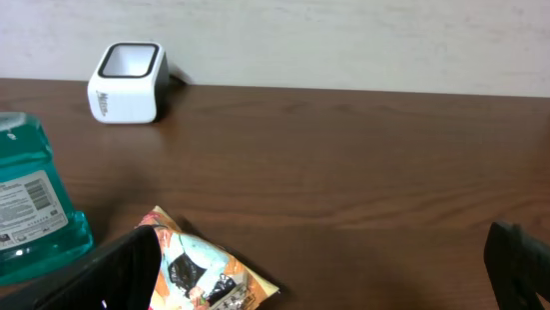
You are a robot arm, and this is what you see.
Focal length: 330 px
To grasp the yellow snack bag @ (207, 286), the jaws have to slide left.
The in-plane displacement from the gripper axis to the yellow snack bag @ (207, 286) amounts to 0.073 metres left and 0.108 metres down.
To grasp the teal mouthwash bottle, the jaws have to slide left.
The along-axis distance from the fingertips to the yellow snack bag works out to 0.081 metres.
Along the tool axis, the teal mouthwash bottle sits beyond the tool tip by 0.118 metres.
